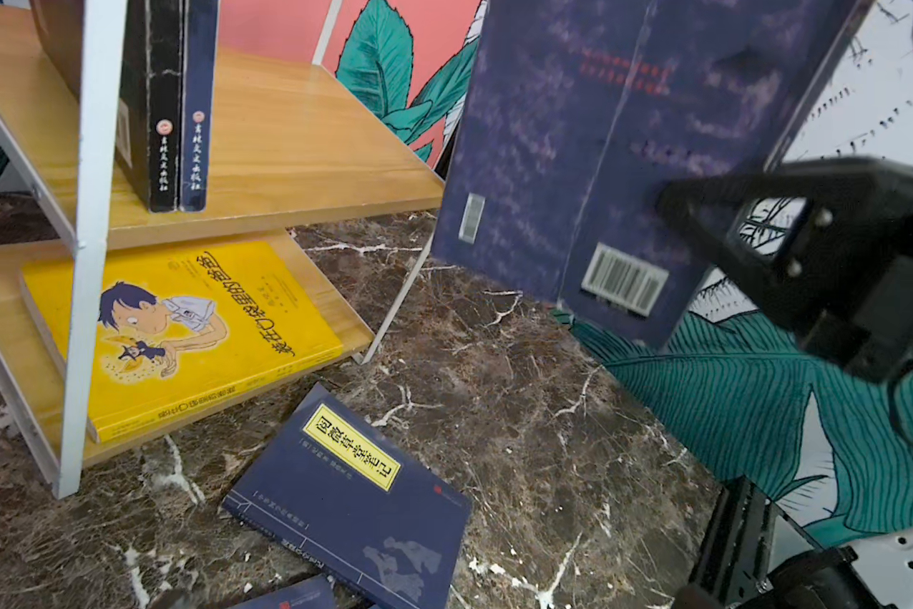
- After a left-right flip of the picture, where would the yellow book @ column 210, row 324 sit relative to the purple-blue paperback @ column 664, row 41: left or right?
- right
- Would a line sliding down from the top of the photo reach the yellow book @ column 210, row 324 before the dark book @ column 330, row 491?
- yes
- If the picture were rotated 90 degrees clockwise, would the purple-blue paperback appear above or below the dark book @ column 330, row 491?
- below
